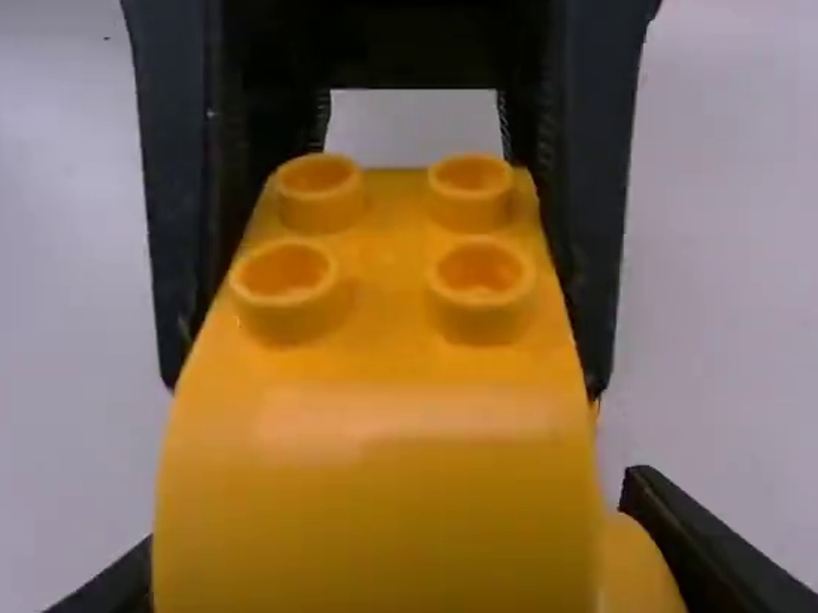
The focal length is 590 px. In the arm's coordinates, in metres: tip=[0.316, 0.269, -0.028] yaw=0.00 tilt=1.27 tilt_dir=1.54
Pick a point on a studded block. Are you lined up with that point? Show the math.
Studded block: at (381, 506)
Going straight down, the gripper lands at: (446, 503)
Gap right in the picture ≈ -0.008 m
Gap up in the picture ≈ -0.024 m
Picture right, in the arm's axes = (cos(yaw), sin(yaw)) = (cos(0.00), sin(0.00)) = (1.000, 0.000)
Picture up, in the arm's axes = (-sin(yaw), cos(yaw)) = (0.000, 1.000)
Move = gap right × picture right + gap up × picture up = -0.008 × (1.000, 0.000) + (-0.024) × (0.000, 1.000) = (-0.008, -0.024) m
Target = tip + move = (0.316, 0.269) + (-0.008, -0.024) = (0.308, 0.245) m
Distance to move = √((-0.008)² + (-0.024)²) = 0.025 m
Lined up (within 0.02 m)? 0.025 ≥ 0.02, so no
